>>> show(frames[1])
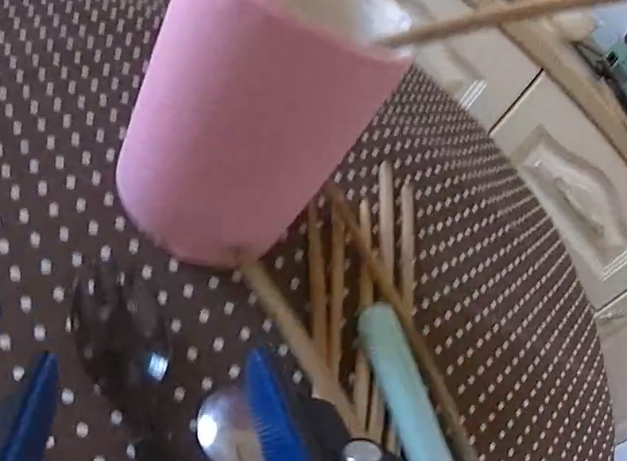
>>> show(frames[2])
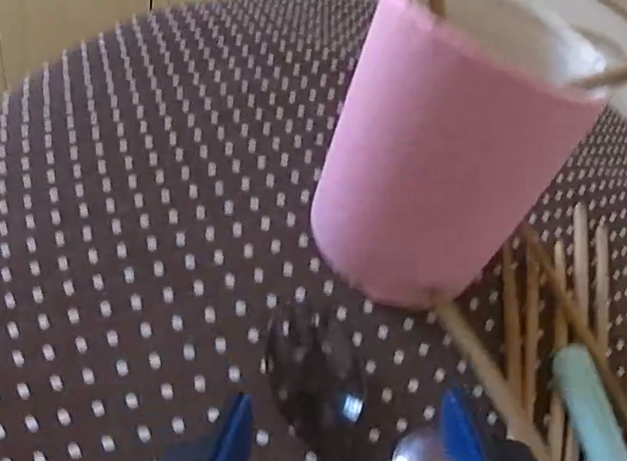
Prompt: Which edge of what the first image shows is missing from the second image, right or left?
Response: right

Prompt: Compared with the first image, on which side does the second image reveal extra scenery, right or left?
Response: left

